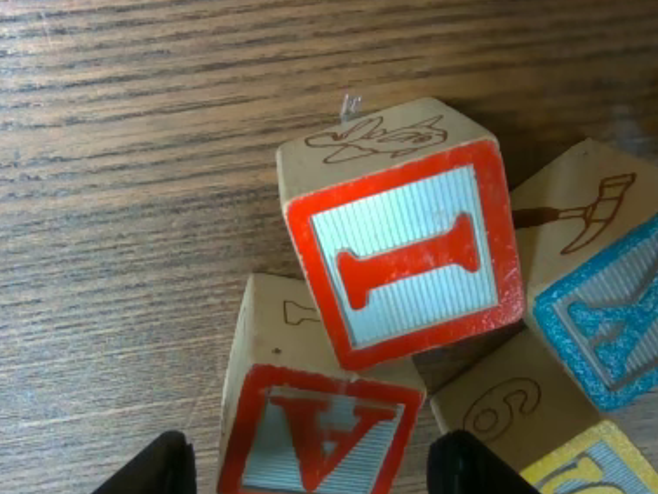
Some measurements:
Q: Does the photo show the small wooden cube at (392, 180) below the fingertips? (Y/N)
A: N
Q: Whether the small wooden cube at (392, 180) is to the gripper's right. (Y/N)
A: Y
